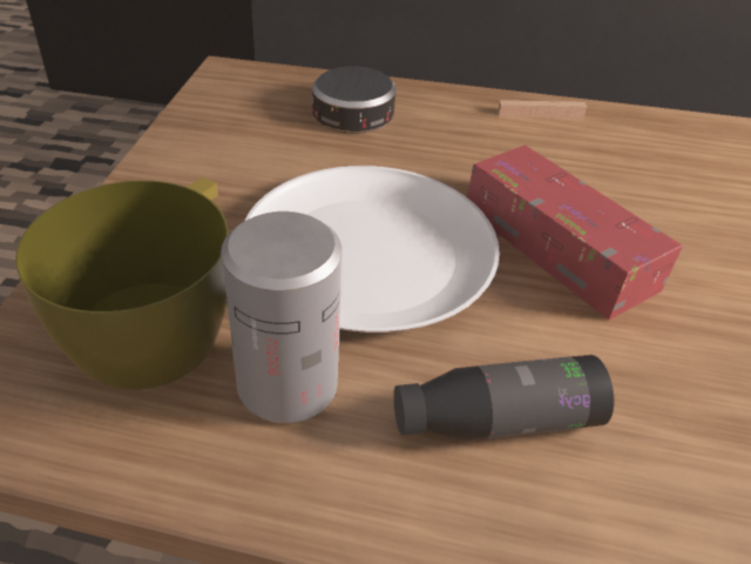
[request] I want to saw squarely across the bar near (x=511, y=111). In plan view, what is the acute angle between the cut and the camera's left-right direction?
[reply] 86 degrees.
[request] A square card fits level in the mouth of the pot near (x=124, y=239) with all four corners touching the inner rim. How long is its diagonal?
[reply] 12.8 centimetres.
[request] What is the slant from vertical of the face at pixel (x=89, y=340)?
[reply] 4 degrees.
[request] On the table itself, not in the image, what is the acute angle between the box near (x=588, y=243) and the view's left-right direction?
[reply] 55 degrees.
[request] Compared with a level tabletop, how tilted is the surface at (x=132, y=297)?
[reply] 0 degrees.
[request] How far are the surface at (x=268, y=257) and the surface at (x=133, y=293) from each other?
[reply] 19.0 centimetres.
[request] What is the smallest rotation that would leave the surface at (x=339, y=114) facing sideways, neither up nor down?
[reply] 0 degrees.
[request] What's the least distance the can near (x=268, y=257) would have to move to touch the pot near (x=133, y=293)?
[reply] 1.3 centimetres.
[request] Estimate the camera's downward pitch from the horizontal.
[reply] 42 degrees.
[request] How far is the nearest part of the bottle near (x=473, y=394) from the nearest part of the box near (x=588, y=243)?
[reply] 7.2 centimetres.
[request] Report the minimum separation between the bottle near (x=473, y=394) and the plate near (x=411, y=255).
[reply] 5.0 centimetres.
